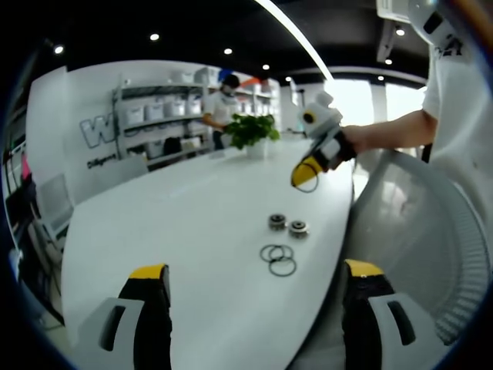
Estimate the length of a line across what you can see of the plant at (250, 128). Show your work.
Real size ≈ 30.0 cm
Edge pixels: (228, 134), (274, 122)
Size in the image = √((274 − 228)² + (134 − 122)²) = 48 px
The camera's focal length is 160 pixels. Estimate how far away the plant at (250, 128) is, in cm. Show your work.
Depth = focal length × real size / size in the image = 160 × 30.0 / 48 = 100.0 cm
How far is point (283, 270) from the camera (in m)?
0.240
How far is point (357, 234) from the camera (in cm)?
29.6
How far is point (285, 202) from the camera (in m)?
0.460
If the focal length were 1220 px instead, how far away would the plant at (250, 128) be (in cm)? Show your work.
Depth = focal length × real size / size in the image = 1220 × 30.0 / 48 = 762.5 cm
